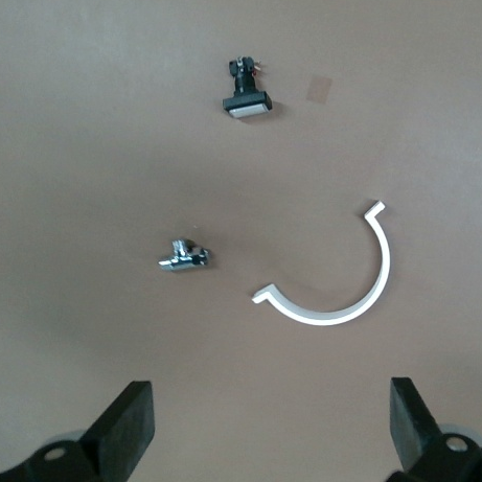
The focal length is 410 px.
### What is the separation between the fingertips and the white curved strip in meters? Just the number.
0.33

